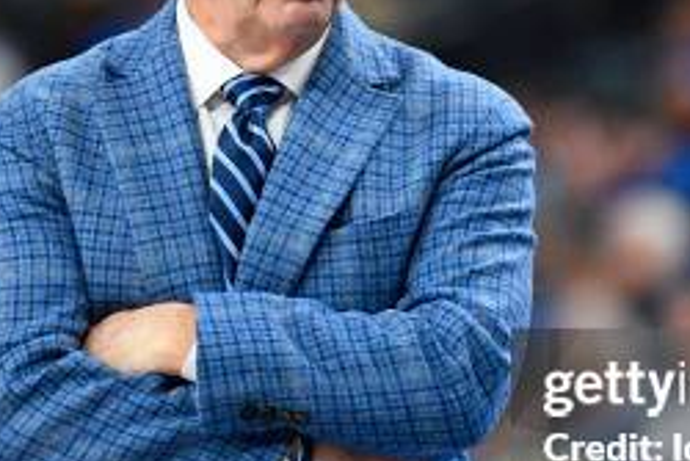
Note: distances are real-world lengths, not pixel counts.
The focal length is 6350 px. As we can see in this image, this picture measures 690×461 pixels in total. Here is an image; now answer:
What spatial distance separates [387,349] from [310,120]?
443 millimetres

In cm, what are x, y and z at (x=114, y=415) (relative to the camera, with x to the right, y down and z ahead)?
(-24, 20, 670)

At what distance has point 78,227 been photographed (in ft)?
22.9

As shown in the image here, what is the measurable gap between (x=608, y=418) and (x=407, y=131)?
2270 millimetres

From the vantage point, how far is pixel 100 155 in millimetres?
7032

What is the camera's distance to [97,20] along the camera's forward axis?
90.4 feet

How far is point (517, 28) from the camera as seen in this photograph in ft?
92.3

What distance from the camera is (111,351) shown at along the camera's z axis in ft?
22.4

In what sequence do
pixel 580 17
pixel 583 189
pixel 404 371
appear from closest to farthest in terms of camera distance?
pixel 404 371
pixel 583 189
pixel 580 17

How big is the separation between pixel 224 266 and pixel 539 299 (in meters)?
13.1

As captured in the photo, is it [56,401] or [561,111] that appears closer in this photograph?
[56,401]

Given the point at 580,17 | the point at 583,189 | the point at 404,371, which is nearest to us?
the point at 404,371

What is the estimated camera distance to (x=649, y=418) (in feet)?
30.2

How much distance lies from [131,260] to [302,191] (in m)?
0.23

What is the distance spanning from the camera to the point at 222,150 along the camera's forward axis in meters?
7.02

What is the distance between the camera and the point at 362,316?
22.0 ft

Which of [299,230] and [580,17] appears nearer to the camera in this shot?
[299,230]

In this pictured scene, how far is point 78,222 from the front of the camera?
698 centimetres

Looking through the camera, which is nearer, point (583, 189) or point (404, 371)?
point (404, 371)

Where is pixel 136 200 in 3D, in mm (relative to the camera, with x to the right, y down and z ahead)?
(-228, -33, 6950)

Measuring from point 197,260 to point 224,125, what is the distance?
0.68 feet

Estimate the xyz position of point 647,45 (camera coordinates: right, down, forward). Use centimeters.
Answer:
(125, -77, 2634)

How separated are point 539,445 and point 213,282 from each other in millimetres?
2361
